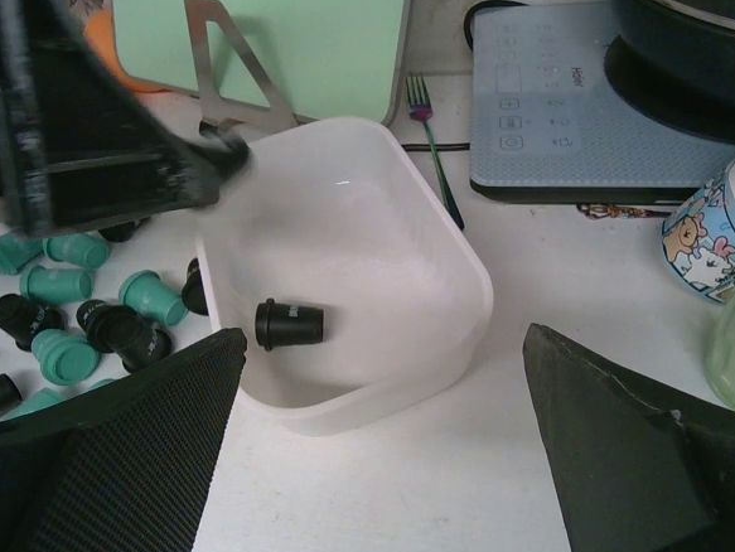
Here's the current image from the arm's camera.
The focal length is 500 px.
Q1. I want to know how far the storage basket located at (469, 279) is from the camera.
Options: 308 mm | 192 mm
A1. 308 mm

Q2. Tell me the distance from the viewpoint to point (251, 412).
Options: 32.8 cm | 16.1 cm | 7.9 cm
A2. 32.8 cm

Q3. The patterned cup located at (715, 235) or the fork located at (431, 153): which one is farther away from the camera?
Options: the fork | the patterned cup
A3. the fork

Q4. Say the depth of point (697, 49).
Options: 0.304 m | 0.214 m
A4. 0.304 m

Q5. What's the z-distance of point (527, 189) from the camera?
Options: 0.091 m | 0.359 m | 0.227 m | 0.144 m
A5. 0.359 m

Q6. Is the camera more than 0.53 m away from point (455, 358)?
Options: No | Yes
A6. No

